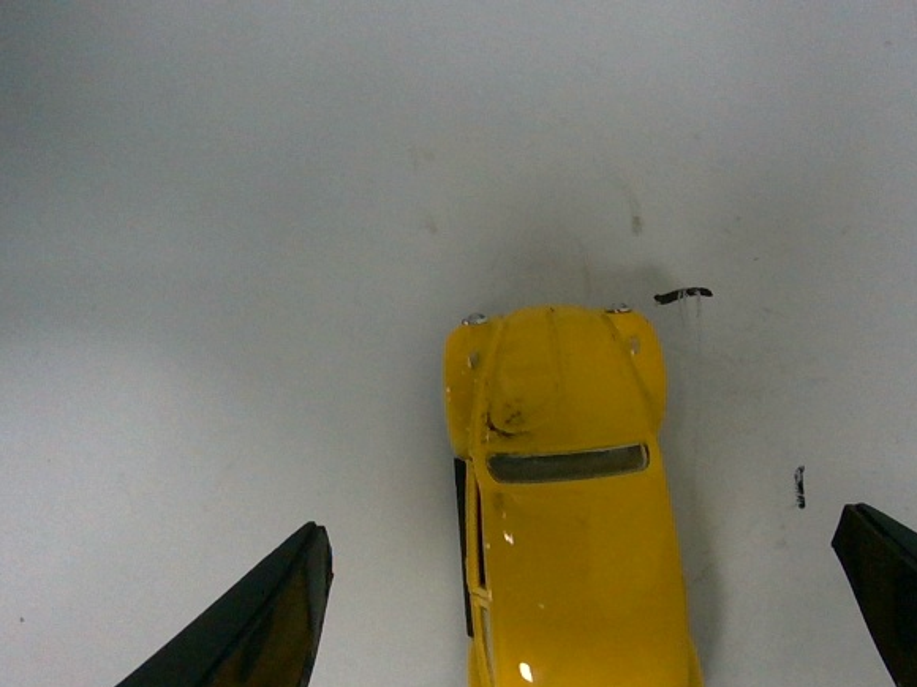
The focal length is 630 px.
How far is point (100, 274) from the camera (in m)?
0.149
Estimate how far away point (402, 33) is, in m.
0.167
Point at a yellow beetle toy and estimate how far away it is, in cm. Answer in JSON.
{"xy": [568, 521], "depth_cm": 11.0}
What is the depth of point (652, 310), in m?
0.151
